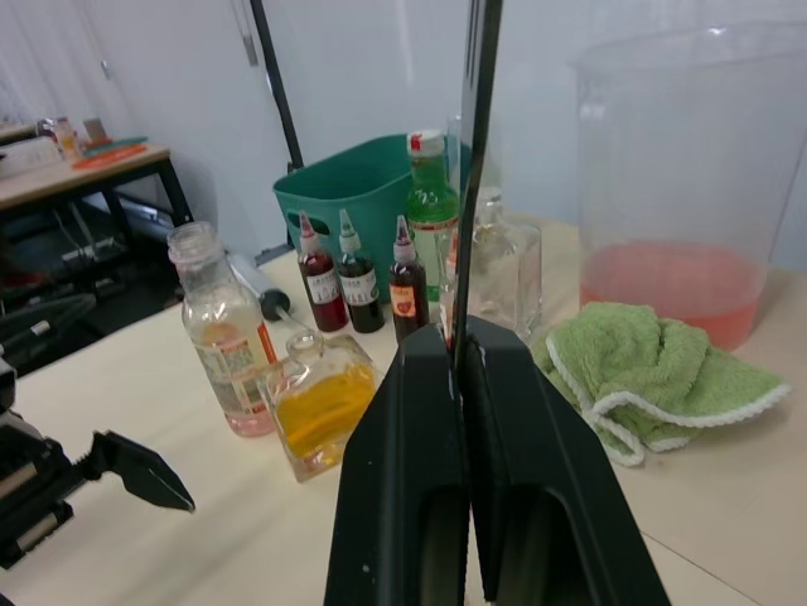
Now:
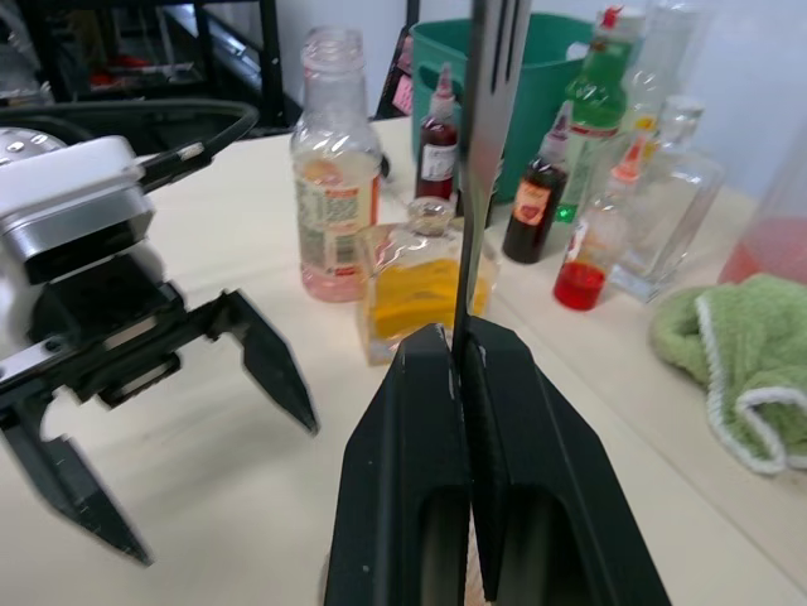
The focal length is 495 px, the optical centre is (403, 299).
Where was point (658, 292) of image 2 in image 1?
[532, 336]
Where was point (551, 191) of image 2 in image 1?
[414, 286]
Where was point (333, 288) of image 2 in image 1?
[257, 424]
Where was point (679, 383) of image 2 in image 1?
hidden
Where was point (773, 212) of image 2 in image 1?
[587, 250]
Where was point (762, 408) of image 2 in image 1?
[611, 413]
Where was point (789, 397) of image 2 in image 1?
[623, 398]
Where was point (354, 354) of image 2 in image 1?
[286, 474]
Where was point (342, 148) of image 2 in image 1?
[225, 312]
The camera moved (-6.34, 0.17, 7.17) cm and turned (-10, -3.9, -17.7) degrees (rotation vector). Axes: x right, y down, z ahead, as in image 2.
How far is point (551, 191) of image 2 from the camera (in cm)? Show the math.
Match in image 1: (414, 286)
Lens distortion: small
Without the rotation = (414, 286) rotated by (10, 3.9, 17.7) degrees = (465, 209)
Parallax in x = 465 - 551 = -86 px
Pixels from centre = 465 - 403 = 62 px
Depth = (focal length * move right - pixels from centre * move ahead) / parallax = (495 * (-6.34) - 62 * 7.17) / (-86) = (-3138.3 - 444.54) / (-86) = -3582.84 / (-86) = 41.7 cm
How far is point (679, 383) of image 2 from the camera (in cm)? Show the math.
Match in image 1: hidden, so can't triangulate
Estimated depth: about 36.0 cm
